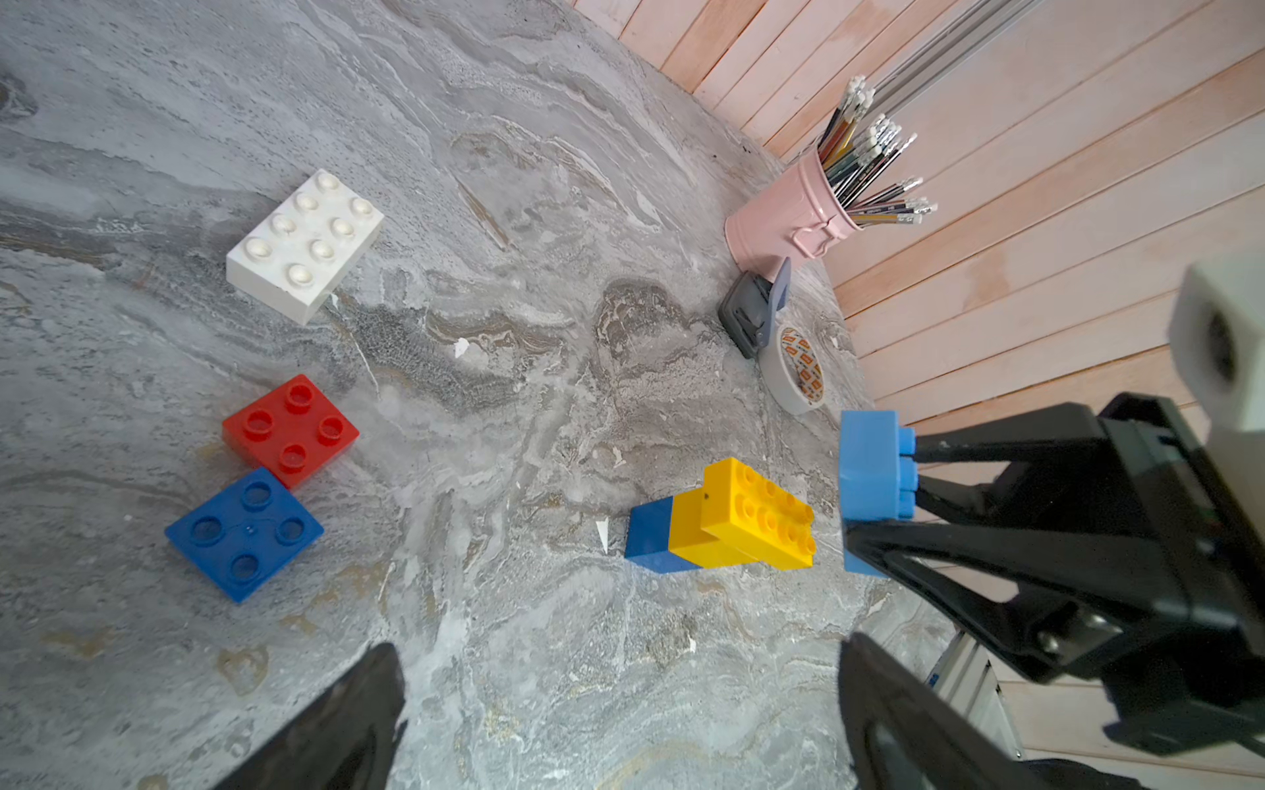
Q1. Before I go further, how long is the white oblong brick near (x=305, y=245), in centimetres? Just the number.
A1. 6

Q2. what depth is the white oblong brick near (x=305, y=245) at
Answer in centimetres. Just the number.
A2. 19

Q3. Tell me the distance between the yellow block near (x=725, y=524) and the dark blue square brick near (x=244, y=534). Answer in centimetres. Just the number.
A3. 18

Q4. Which lies at a shorter distance from the camera: the red square brick near (x=290, y=432) or the yellow block?
A4. red square brick

Q5. Let me know the depth of the dark blue square brick near (x=244, y=534). Answer in centimetres. Just the number.
A5. 15

